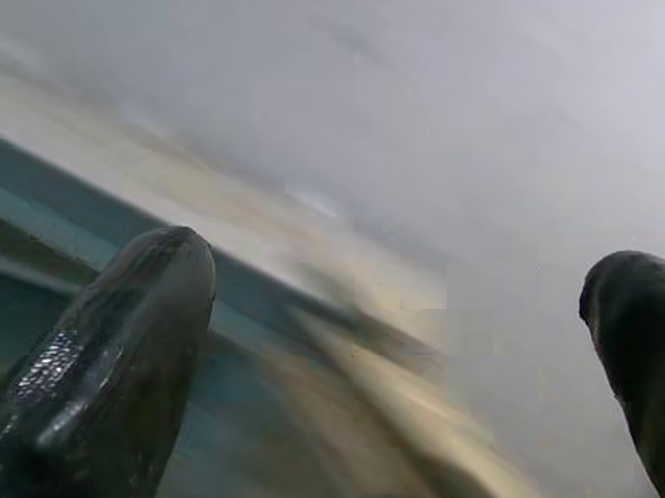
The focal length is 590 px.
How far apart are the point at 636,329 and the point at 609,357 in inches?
0.40

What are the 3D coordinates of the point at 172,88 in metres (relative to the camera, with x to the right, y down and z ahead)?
(-0.237, -0.239, 0.863)

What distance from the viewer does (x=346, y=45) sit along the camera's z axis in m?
0.81

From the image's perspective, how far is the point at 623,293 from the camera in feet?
0.28

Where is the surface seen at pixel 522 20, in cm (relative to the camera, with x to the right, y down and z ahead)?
(26.1, -31.4, 77.3)

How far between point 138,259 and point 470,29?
79.9 cm

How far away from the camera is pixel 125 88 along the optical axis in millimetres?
876

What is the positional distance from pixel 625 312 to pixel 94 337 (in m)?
0.07

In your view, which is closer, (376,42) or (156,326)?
(156,326)

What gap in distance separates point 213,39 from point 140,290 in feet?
2.79

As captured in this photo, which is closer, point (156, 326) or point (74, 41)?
point (156, 326)

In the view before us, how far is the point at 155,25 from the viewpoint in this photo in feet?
2.83

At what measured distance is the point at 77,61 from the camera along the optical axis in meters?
0.89

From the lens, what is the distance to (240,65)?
2.758 ft

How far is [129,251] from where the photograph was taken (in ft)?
0.28

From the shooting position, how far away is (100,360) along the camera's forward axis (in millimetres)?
63

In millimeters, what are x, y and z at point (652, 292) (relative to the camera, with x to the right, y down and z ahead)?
(45, 6, 80)

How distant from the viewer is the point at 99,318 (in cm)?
6.8

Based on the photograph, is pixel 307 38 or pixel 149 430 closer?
pixel 149 430

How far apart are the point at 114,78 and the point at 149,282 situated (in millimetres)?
898
